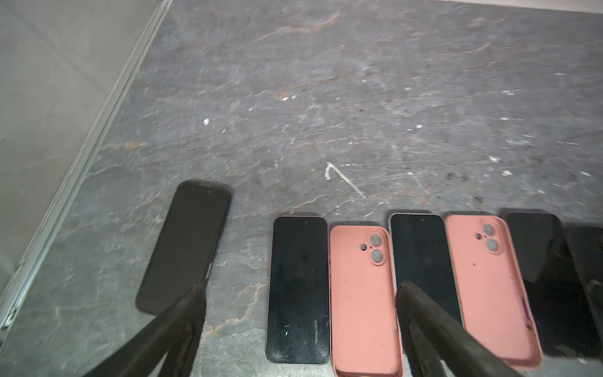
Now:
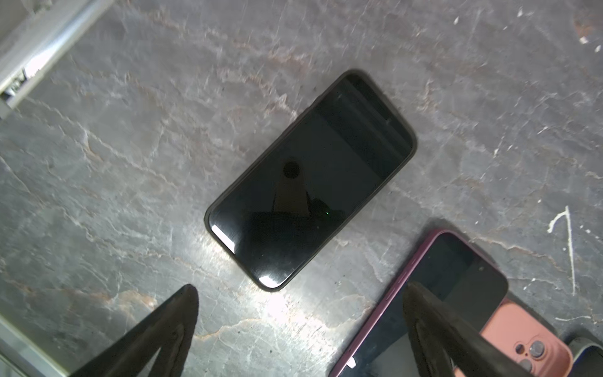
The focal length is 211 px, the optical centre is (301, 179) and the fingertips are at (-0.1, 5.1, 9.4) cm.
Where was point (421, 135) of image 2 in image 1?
[235, 185]
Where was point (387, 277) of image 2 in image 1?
[258, 264]
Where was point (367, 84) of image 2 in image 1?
[192, 183]
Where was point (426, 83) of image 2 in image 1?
[224, 163]
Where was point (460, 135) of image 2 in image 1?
[254, 171]
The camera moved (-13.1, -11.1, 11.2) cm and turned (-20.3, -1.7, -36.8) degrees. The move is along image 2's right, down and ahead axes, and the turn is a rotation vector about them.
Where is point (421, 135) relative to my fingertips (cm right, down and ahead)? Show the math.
Same point in image 1: (235, 185)
Lens distortion: small
Without the rotation = (235, 185) rotated by (20.3, 1.7, 36.8) degrees = (271, 70)
Parallax in x = 271 − 421 = -150 px
Pixels from centre = 271 − 301 = -30 px
Depth = (focal length × move right − pixels from centre × move ahead) / parallax = (211 × (-13.1) − (-30) × 11.2) / (-150) = (-2764.1 − (-336)) / (-150) = -2428.1 / (-150) = 16.2 cm
Right of the camera ≈ 9.3 cm
Down from the camera ≈ -3.1 cm
Offset = (right, down, depth) − fingertips = (9.3, -3.1, 16.2) − (-0.1, 5.1, 9.4) = (9.4, -8.2, 6.8) cm
Is that point where the fingertips would close? no
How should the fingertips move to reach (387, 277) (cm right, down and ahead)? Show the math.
Same point in image 1: (258, 264)
Lens distortion: small
Without the rotation = (258, 264) rotated by (20.3, 1.7, 36.8) degrees = (249, 152)
Parallax in x = 249 − 387 = -138 px
Pixels from centre = 249 − 301 = -52 px
Depth = (focal length × move right − pixels from centre × move ahead) / parallax = (211 × (-13.1) − (-52) × 11.2) / (-138) = (-2764.1 − (-582.4)) / (-138) = -2181.7 / (-138) = 15.8 cm
Right of the camera ≈ 6.4 cm
Down from the camera ≈ 6.9 cm
Offset = (right, down, depth) − fingertips = (6.4, 6.9, 15.8) − (-0.1, 5.1, 9.4) = (6.5, 1.8, 6.4) cm
Is that point where the fingertips would close? no
